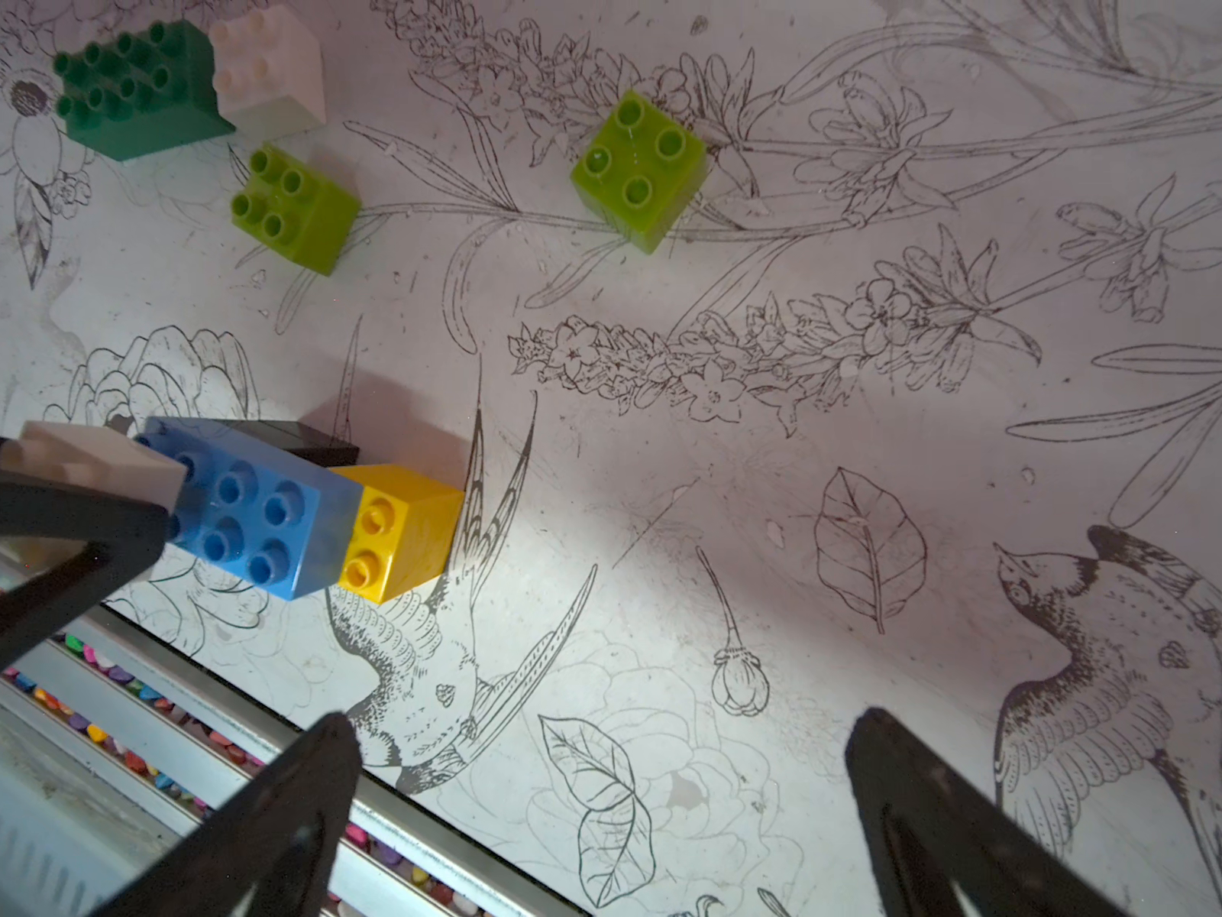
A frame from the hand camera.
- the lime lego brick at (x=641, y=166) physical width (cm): 3.6
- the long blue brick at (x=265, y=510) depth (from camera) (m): 0.142
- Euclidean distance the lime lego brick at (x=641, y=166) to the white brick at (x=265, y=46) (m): 0.153
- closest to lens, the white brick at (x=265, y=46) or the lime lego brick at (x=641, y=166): lime lego brick
